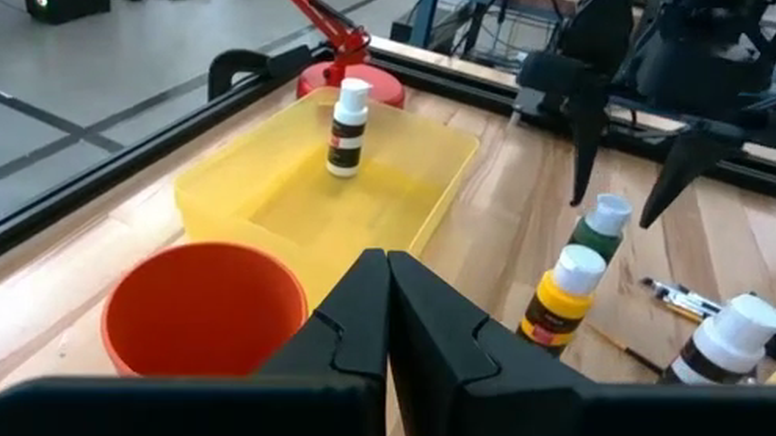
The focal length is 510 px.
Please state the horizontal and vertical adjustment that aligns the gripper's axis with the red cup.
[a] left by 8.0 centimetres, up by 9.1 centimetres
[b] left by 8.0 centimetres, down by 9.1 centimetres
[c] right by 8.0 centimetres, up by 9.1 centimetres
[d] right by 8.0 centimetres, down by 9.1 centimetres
[b]

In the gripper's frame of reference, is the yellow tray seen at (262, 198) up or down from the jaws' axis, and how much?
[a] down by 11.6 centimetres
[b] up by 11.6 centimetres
[a]

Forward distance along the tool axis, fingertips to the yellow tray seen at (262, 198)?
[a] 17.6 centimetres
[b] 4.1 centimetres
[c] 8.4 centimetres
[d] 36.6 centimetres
[d]

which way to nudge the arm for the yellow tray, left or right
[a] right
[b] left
[b]

